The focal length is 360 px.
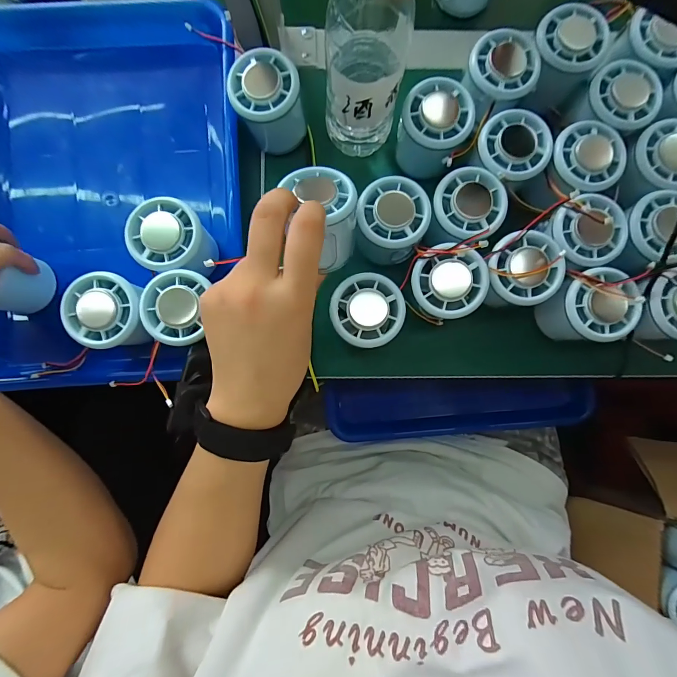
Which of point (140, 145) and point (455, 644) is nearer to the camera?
point (455, 644)

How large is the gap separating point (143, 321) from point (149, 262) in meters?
0.045

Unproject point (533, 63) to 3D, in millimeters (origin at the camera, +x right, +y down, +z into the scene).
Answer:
(158, -223, 288)

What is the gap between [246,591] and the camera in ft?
0.885

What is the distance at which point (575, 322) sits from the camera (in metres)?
0.278

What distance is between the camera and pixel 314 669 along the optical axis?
0.193m

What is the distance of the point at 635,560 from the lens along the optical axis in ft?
1.793

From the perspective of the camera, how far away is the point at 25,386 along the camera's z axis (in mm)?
268

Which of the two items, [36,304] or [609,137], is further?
[36,304]

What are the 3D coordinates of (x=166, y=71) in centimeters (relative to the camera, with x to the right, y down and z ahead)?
(-16.2, -25.0, 33.4)

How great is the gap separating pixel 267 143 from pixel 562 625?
40.0 cm

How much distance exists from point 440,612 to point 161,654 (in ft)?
0.555

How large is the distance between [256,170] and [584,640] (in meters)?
0.402

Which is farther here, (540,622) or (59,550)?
(59,550)

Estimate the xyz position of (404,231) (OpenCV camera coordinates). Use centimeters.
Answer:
(5.1, -8.4, 27.9)

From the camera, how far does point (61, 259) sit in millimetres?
325

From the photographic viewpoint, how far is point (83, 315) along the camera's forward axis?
0.264 metres

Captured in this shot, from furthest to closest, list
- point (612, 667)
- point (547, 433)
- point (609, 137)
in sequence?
point (547, 433), point (609, 137), point (612, 667)

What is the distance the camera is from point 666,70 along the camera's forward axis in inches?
11.47

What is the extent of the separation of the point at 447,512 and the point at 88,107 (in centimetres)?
52.9

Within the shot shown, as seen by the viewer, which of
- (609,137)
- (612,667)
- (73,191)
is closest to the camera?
(612,667)

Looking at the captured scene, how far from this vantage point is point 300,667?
7.68 inches

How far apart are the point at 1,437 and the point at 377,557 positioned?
0.277 metres
